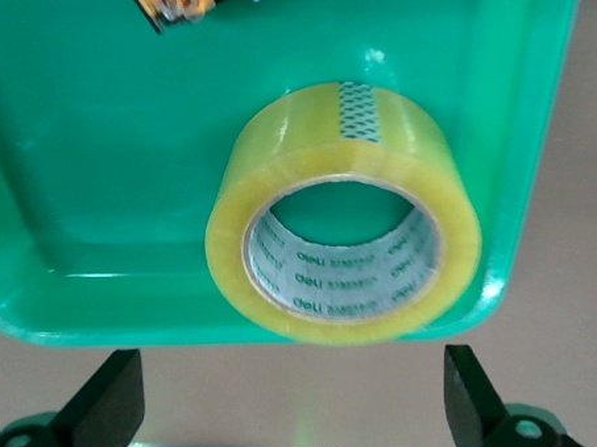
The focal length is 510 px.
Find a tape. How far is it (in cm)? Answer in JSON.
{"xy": [372, 290], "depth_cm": 24.2}
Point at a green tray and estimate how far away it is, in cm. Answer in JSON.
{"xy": [70, 132], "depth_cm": 22.9}
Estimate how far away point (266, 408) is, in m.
0.359
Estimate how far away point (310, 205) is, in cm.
25.5
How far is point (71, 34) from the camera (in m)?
0.203
